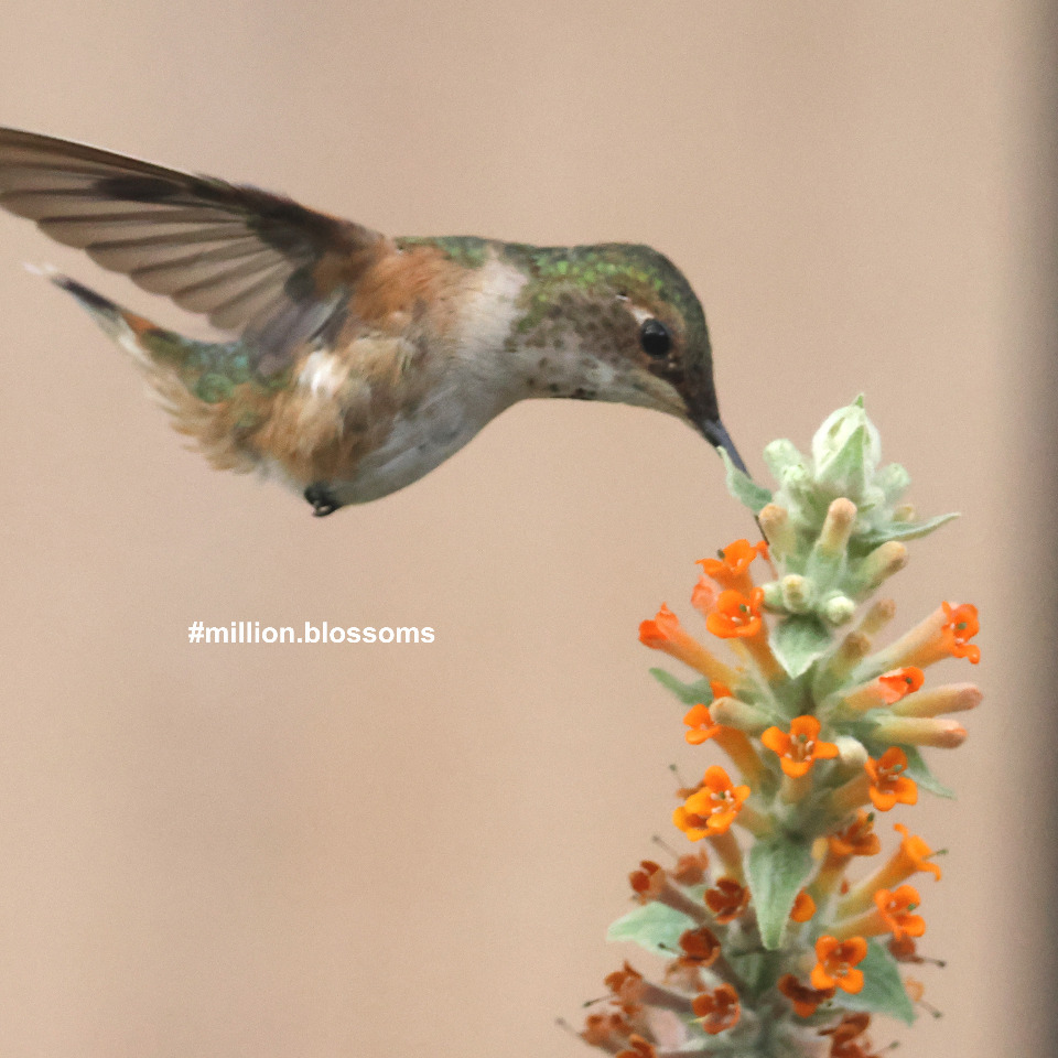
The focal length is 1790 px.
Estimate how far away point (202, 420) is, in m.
0.20
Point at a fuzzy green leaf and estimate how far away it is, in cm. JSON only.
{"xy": [777, 883], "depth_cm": 16.0}
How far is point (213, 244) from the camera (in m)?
0.20
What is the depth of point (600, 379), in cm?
18.0
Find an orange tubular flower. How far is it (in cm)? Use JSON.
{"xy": [893, 872], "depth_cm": 16.9}
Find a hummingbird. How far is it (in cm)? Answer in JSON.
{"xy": [338, 317], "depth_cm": 19.4}
